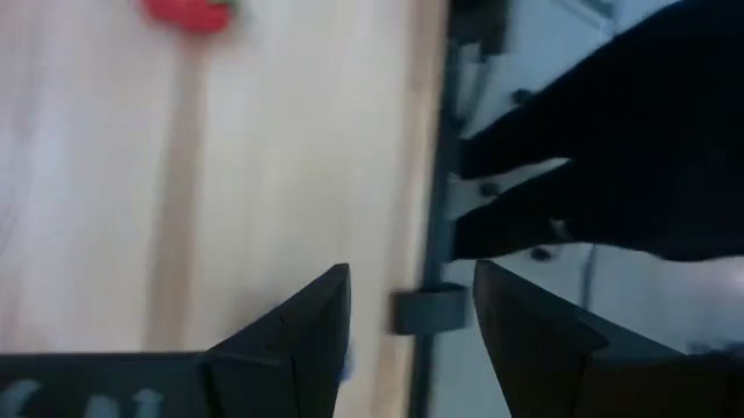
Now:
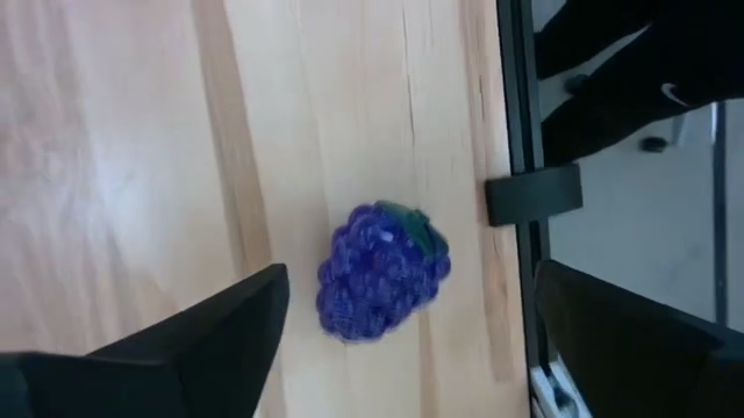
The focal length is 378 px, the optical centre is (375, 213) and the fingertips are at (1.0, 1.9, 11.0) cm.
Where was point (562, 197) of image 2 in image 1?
[451, 318]
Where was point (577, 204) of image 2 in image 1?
[460, 326]
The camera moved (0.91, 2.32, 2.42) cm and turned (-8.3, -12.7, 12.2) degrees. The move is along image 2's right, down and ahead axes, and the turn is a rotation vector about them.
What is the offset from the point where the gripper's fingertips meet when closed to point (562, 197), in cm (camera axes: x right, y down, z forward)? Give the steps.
In image 1: (451, 318)
Lens distortion: small
Corrected for the turn = (451, 318) rotated by (8.3, 12.7, -12.2) degrees = (556, 239)
Disparity in y = 239 - 197 = 42 px
Pixels from centre = 239 - 213 = 26 px
Depth = (focal length · move down - pixels from centre · move ahead) / disparity = (378 · 2.32 - 26 · 2.42) / 42 = (876.96 - 62.92) / 42 = 814.04 / 42 = 19.4 cm
Right of the camera = (x - centre x) · depth / focal length = (562 - 375) · 19.4 / 378 = 9.6 cm
Down from the camera = (y - centre y) · depth / focal length = (197 - 213) · 19.4 / 378 = -0.8 cm
Offset = (right, down, depth) - fingertips = (9.6, -0.8, 19.4) - (1.0, 1.9, 11.0) = (8.6, -2.7, 8.4) cm
Between the fingers? no
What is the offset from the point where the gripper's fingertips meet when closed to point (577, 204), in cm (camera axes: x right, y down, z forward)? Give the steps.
In image 1: (460, 326)
Lens distortion: small
Corrected for the turn = (460, 326) rotated by (8.3, 12.7, -12.2) degrees = (568, 245)
Disparity in y = 245 - 204 = 41 px
Pixels from centre = 245 - 213 = 32 px
Depth = (focal length · move down - pixels from centre · move ahead) / disparity = (378 · 2.32 - 32 · 2.42) / 41 = (876.96 - 77.44) / 41 = 799.52 / 41 = 19.5 cm
Right of the camera = (x - centre x) · depth / focal length = (577 - 375) · 19.5 / 378 = 10.4 cm
Down from the camera = (y - centre y) · depth / focal length = (204 - 213) · 19.5 / 378 = -0.5 cm
Offset = (right, down, depth) - fingertips = (10.4, -0.5, 19.5) - (1.0, 1.9, 11.0) = (9.4, -2.4, 8.5) cm
Between the fingers? no
